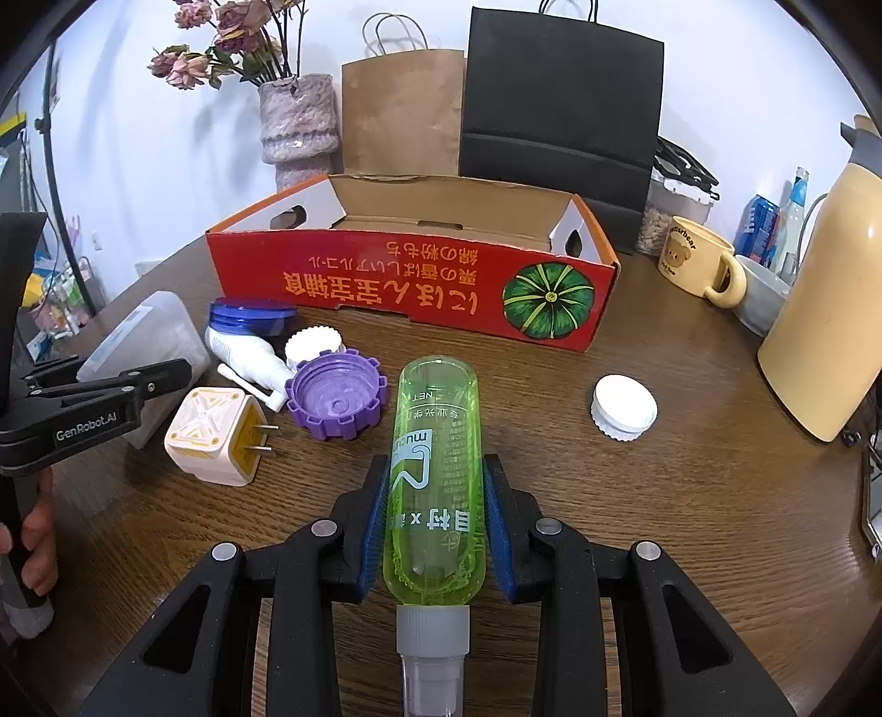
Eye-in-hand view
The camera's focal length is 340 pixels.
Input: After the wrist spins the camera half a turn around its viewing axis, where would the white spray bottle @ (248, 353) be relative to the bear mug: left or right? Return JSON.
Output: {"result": "right"}
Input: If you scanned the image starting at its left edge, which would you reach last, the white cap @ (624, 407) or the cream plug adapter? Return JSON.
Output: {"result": "the white cap"}
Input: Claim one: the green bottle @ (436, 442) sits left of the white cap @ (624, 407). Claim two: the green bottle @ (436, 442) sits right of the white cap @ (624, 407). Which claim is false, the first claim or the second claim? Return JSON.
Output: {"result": "the second claim"}
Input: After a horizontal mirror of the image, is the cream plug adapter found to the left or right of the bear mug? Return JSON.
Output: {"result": "right"}
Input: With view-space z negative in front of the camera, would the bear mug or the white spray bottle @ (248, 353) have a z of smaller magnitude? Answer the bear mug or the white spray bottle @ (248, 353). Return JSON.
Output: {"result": "the white spray bottle"}
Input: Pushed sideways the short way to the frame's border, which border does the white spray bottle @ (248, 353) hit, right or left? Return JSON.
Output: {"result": "left"}
